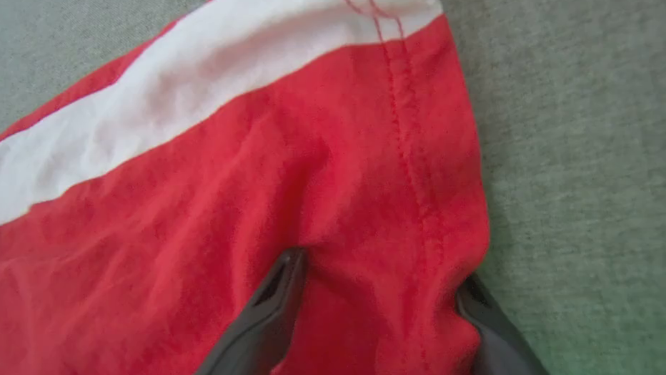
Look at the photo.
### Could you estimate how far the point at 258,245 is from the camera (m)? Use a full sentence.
The point at 258,245 appears at a camera distance of 0.104 m.

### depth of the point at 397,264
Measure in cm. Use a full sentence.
The camera is separated from the point at 397,264 by 8.9 cm.

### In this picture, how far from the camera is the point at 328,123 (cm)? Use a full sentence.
Measured from the camera, the point at 328,123 is 10.0 cm away.

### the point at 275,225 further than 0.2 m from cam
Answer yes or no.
no

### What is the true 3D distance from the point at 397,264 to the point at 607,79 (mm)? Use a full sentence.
The distance from the point at 397,264 to the point at 607,79 is 66 mm.

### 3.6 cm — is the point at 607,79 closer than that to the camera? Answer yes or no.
no

